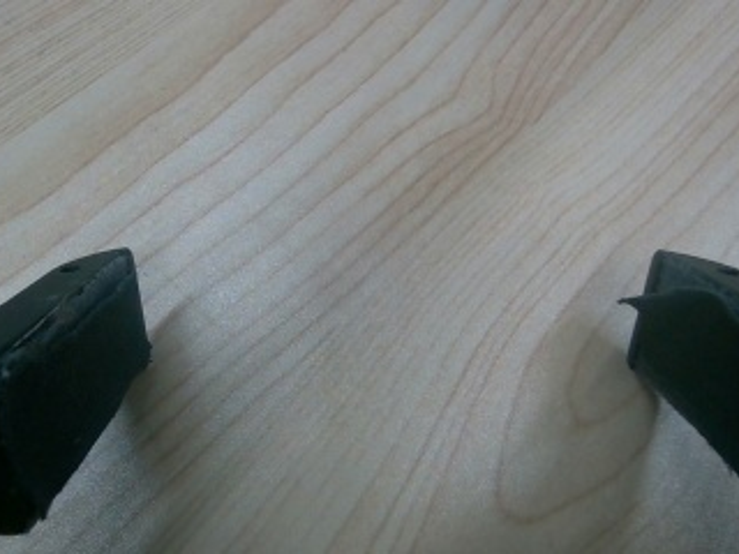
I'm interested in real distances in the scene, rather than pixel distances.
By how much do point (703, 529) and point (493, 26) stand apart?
0.389 feet

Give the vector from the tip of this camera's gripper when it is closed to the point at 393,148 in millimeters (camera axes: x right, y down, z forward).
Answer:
(0, -36, 1)

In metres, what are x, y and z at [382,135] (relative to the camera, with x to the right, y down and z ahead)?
(0.003, -0.033, 0.115)

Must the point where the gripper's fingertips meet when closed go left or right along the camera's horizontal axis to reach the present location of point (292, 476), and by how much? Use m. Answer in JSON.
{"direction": "left", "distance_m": 0.019}

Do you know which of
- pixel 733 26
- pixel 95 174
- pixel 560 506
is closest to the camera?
pixel 560 506

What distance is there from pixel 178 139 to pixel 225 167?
1.4cm

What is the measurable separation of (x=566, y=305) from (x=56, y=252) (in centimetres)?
10.5

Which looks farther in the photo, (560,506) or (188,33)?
(188,33)

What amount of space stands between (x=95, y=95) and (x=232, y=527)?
0.333ft

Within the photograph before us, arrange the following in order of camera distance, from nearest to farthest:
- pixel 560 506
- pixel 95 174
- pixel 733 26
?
1. pixel 560 506
2. pixel 95 174
3. pixel 733 26

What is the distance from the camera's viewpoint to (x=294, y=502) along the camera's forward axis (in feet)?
0.279

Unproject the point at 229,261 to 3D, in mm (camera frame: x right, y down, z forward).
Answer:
(-29, -3, 101)

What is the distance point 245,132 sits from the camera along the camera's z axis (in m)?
0.114

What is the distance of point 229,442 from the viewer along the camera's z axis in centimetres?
8.8

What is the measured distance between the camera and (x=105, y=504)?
0.083 metres

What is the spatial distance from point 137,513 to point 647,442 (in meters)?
0.091

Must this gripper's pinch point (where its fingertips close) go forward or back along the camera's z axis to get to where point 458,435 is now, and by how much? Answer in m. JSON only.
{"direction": "back", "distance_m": 0.022}

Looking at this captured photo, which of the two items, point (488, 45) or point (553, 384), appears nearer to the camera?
point (553, 384)

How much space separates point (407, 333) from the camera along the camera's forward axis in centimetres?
9.7

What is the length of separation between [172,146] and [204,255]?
0.096ft

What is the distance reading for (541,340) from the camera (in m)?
0.098

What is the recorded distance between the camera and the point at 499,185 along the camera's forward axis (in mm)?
111

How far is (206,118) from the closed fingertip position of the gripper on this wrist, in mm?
62

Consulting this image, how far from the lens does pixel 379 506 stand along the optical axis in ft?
0.280

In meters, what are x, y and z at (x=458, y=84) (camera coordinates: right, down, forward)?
(0.021, -0.047, 0.122)

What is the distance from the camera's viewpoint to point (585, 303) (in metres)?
0.102
